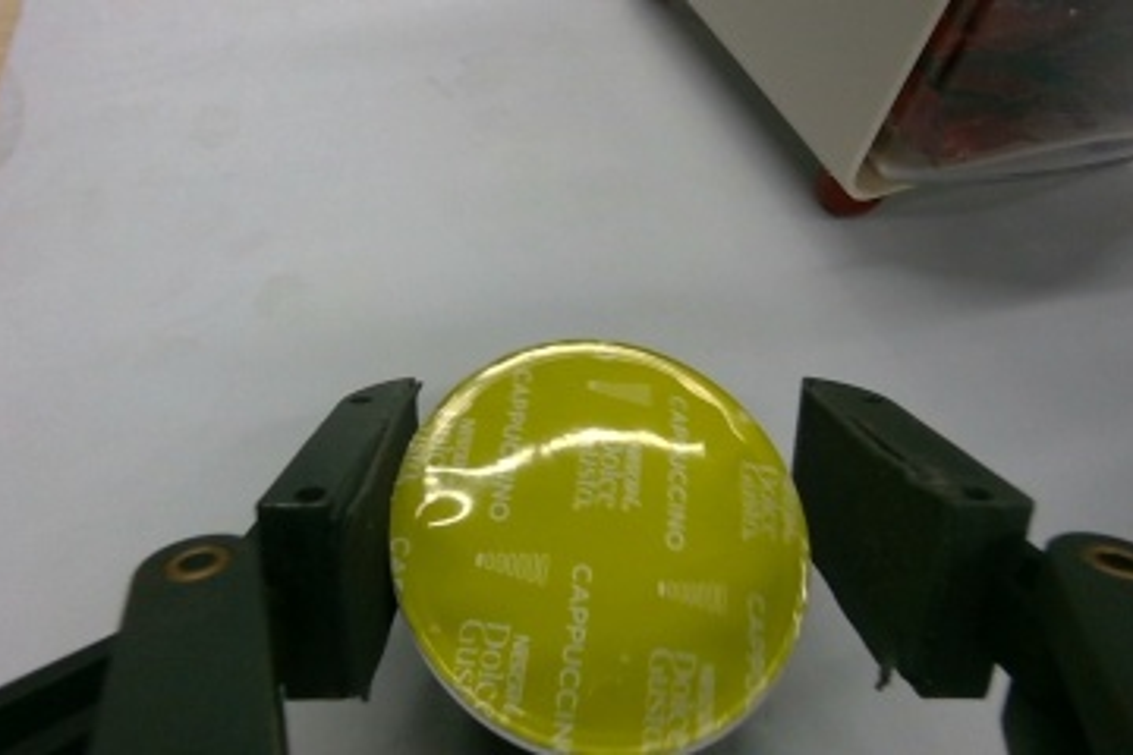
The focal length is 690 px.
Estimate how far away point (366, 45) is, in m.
0.21
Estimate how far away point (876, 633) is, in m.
0.08
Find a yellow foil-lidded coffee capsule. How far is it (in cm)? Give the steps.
Pixel: (602, 536)
Opposite edges: (391, 547), (807, 547)
Apparent size = 807 - 391 = 416 px
Physical size ≈ 5.0 cm
Depth = focal length * physical size / apparent size = 690 * 5.0 / 416 = 8.3 cm
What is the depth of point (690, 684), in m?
0.07
